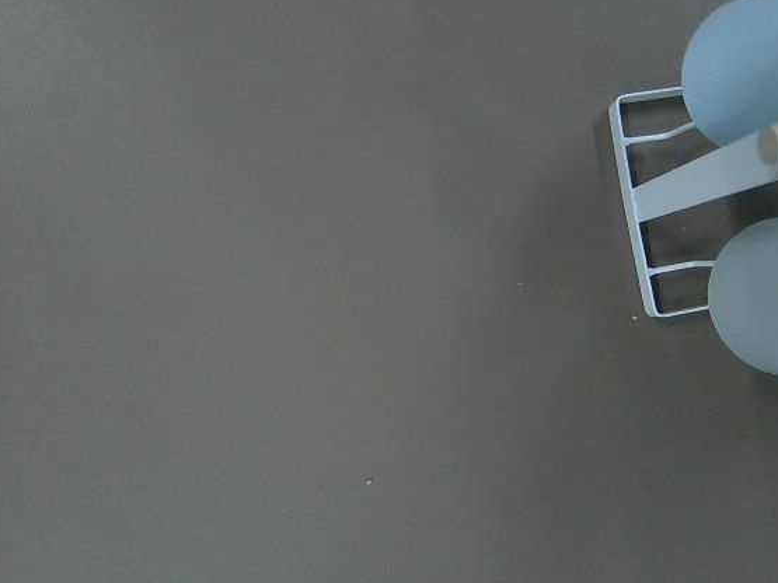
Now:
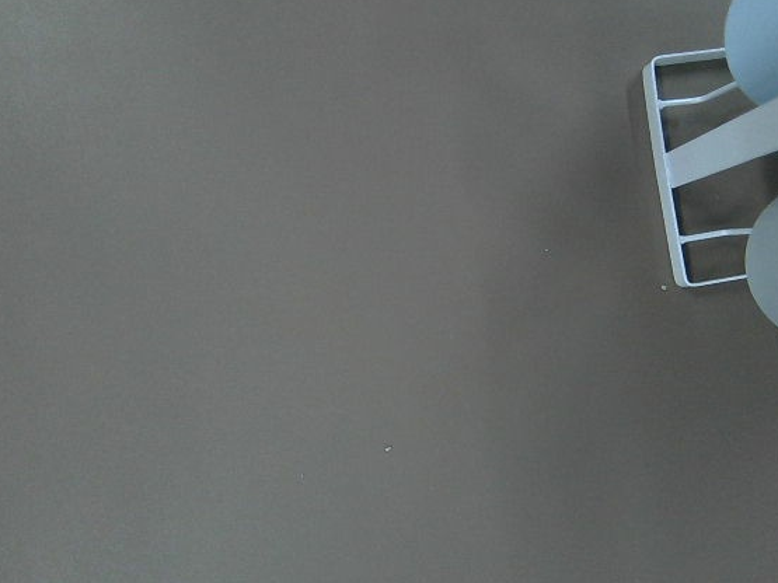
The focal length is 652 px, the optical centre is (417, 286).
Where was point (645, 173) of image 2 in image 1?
[614, 206]
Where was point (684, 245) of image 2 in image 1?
[653, 277]
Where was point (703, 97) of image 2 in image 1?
[667, 134]
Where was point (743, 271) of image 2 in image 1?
[706, 303]
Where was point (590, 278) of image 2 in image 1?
[562, 309]
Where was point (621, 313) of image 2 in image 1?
[593, 343]
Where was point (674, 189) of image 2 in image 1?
[642, 224]
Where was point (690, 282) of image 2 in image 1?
[659, 313]
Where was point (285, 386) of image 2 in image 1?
[263, 420]
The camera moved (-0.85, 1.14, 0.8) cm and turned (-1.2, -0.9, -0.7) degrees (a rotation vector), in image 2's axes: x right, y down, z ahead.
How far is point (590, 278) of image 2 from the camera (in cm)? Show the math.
Same point in image 1: (562, 309)
Lens distortion: small
Corrected for the turn = (562, 309) rotated by (1.2, 0.9, 0.7) degrees = (572, 297)
Disparity in y = 297 - 278 = 19 px
Pixels from centre = 297 - 286 = 11 px
Depth = (focal length × move down - pixels from centre × move ahead) / disparity = (652 × 1.14 - 11 × 0.8) / 19 = (743.28 - 8.8) / 19 = 734.48 / 19 = 38.7 cm
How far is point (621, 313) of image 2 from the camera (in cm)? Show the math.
Same point in image 1: (593, 343)
Lens distortion: small
Corrected for the turn = (593, 343) rotated by (1.2, 0.9, 0.7) degrees = (603, 332)
Disparity in y = 332 - 313 = 19 px
Pixels from centre = 332 - 286 = 46 px
Depth = (focal length × move down - pixels from centre × move ahead) / disparity = (652 × 1.14 - 46 × 0.8) / 19 = (743.28 - 36.8) / 19 = 706.48 / 19 = 37.2 cm
